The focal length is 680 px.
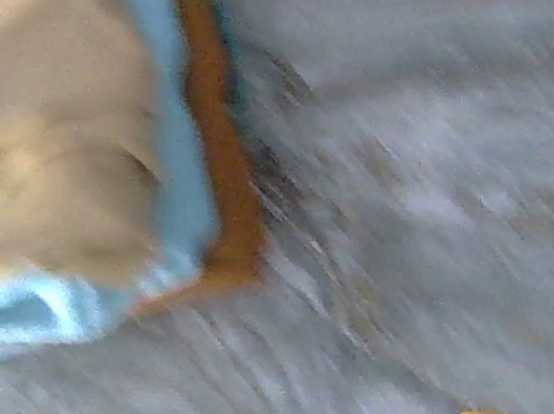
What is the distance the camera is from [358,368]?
1.086 ft

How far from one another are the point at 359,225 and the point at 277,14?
6.33 inches

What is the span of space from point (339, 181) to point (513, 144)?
93 mm

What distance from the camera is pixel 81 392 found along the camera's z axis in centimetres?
40.0

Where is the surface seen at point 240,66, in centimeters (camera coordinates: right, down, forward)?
(-2.3, -9.1, 43.3)

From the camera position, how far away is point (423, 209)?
34.5cm

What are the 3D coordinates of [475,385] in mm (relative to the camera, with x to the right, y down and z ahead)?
(89, 80, 305)

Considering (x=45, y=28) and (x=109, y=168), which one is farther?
(x=45, y=28)

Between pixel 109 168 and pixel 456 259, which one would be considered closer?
pixel 109 168

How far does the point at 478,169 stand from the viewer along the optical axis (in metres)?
0.339

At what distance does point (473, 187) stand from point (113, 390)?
0.760 ft

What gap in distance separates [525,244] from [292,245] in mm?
121

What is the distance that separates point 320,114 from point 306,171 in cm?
3.6

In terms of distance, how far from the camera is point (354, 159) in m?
0.372

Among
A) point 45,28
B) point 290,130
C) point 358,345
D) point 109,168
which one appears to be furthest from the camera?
point 290,130

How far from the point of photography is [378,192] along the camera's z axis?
1.177 ft

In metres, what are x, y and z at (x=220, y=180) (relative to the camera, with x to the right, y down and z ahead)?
(-0.029, -0.014, 0.344)

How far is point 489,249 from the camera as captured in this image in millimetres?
323

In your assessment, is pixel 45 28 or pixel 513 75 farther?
pixel 513 75

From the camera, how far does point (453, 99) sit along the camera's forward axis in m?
0.359

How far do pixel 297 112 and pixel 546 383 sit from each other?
0.200 meters

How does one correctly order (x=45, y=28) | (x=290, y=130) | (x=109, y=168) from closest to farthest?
(x=109, y=168), (x=45, y=28), (x=290, y=130)

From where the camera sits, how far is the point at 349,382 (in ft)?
1.086
